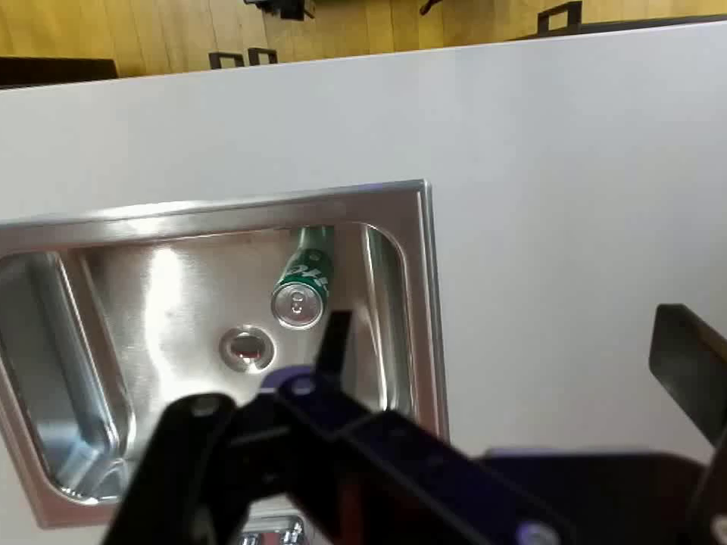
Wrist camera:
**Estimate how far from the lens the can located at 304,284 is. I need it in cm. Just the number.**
57.6

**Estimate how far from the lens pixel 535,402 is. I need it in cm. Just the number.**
59.8

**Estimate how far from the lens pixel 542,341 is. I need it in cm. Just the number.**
57.0

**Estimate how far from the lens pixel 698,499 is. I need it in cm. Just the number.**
7.3

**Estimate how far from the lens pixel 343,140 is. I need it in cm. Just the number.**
49.4

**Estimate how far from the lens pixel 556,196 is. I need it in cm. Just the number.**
51.2

